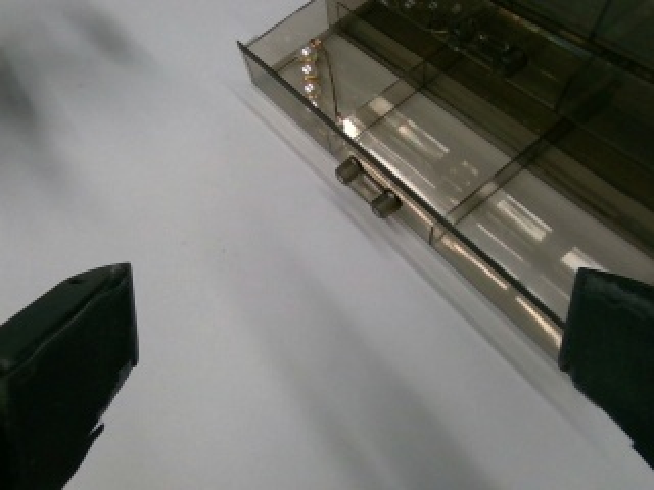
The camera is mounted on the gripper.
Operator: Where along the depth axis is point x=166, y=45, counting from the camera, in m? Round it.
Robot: 0.29 metres.
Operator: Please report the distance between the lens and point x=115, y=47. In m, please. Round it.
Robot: 0.30 metres.
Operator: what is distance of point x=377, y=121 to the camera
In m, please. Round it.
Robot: 0.24 metres.
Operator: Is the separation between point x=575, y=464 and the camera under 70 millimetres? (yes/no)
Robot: No.
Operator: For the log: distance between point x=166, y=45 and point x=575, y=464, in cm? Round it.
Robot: 32 centimetres.
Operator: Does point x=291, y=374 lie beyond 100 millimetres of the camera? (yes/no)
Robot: Yes.
